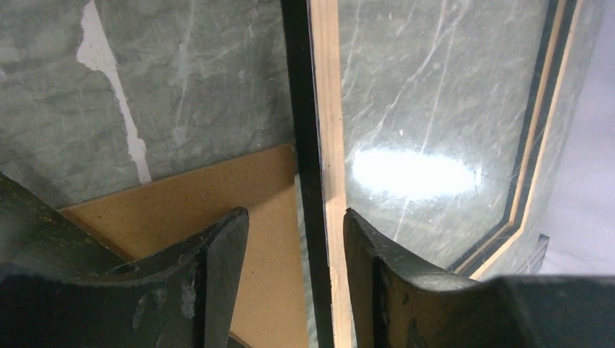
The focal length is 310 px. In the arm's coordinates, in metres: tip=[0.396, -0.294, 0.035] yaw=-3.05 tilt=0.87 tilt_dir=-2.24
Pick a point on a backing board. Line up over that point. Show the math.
Backing board: at (211, 204)
Going straight down, the gripper lands at: (274, 201)
Gap right in the image ≈ -0.033 m
Gap up in the image ≈ 0.006 m
Image right, in the arm's axes = (cos(yaw), sin(yaw)) = (cos(-3.05), sin(-3.05)) = (-0.996, -0.091)
Image up, in the arm's axes = (-sin(yaw), cos(yaw)) = (0.091, -0.996)
Move = gap right * image right + gap up * image up = -0.033 * (-0.996, -0.091) + 0.006 * (0.091, -0.996) = (0.033, -0.003) m
Goal = tip + move = (0.396, -0.294) + (0.033, -0.003) = (0.429, -0.297) m
Distance to move = sqrt(0.033^2 + (-0.003)^2) = 0.033 m
Lined up before moving (within 0.02 m)? 0.033 >= 0.02, so no
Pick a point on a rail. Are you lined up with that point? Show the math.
Rail: at (329, 145)
Going straight down, the gripper lands at: (274, 201)
Gap right in the image ≈ 0.020 m
Gap up in the image ≈ 0.030 m
Image right, in the arm's axes = (cos(yaw), sin(yaw)) = (cos(-3.05), sin(-3.05)) = (-0.996, -0.091)
Image up, in the arm's axes = (-sin(yaw), cos(yaw)) = (0.091, -0.996)
Move = gap right * image right + gap up * image up = 0.020 * (-0.996, -0.091) + 0.030 * (0.091, -0.996) = (-0.017, -0.032) m
Goal = tip + move = (0.396, -0.294) + (-0.017, -0.032) = (0.379, -0.326) m
Distance to move = sqrt((-0.017)^2 + (-0.032)^2) = 0.036 m
Lined up (within 0.02 m)? 0.036 >= 0.02, so no
